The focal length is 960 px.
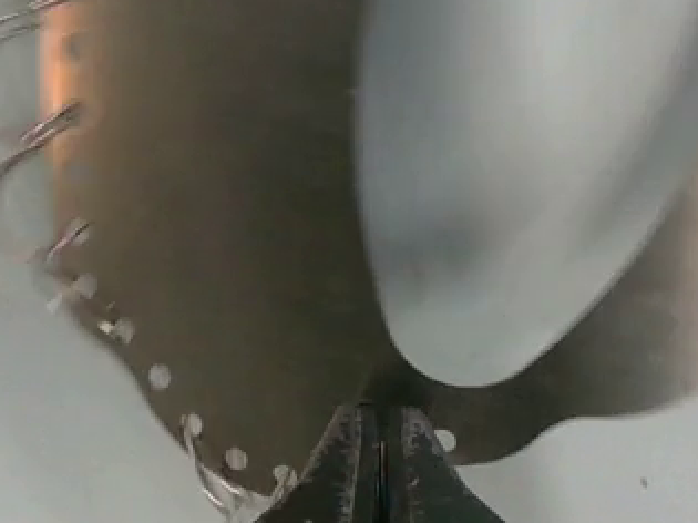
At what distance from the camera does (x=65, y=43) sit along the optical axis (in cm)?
16.4

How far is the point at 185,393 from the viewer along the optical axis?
18.0 cm

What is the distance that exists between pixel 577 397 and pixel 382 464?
0.207 ft

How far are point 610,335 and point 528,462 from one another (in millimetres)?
29

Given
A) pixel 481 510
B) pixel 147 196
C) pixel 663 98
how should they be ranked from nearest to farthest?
pixel 481 510, pixel 663 98, pixel 147 196

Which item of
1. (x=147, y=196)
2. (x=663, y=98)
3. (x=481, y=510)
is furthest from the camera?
(x=147, y=196)

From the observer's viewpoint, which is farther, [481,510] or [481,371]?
[481,371]

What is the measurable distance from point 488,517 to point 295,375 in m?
0.083

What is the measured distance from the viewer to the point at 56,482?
7.80 inches

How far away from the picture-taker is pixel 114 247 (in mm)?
174

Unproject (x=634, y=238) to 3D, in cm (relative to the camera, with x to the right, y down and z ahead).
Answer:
(4.8, -0.4, 15.7)

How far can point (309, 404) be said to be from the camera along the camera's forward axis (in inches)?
6.99

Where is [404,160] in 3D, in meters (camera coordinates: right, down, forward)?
(0.010, -0.017, 0.162)

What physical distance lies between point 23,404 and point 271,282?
62 millimetres

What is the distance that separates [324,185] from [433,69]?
2.7 cm

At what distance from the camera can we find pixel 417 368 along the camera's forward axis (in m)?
0.174

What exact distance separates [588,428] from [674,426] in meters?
0.015

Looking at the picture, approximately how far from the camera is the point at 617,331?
163 mm

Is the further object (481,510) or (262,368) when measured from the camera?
(262,368)

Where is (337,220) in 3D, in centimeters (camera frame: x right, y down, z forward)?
(-0.2, -0.7, 16.7)

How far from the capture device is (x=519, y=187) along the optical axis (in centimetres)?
15.9

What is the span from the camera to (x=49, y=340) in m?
0.187

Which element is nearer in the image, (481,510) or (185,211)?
(481,510)
